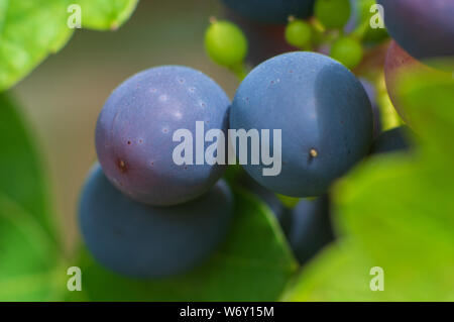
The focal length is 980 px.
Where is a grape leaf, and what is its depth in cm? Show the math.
Pixel: (214, 278)
Edges: (69, 298), (289, 249)
Size in the image = sqrt((289 - 69)^2 + (298 - 249)^2) = 225 px
True size ≈ 2.7 cm
Depth = focal length * true size / size in the image = 980 * 2.7 / 225 = 11.8 cm
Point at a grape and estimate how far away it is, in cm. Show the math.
Pixel: (151, 229)
Edges: (81, 225), (226, 233)
Size in the image = sqrt((226 - 81)^2 + (233 - 225)^2) = 145 px
True size ≈ 1.7 cm
Depth = focal length * true size / size in the image = 980 * 1.7 / 145 = 11.5 cm
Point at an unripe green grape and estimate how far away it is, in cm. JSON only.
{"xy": [226, 43], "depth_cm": 10.7}
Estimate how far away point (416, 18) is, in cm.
8.7
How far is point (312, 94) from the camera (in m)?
0.093
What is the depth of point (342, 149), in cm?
9.4
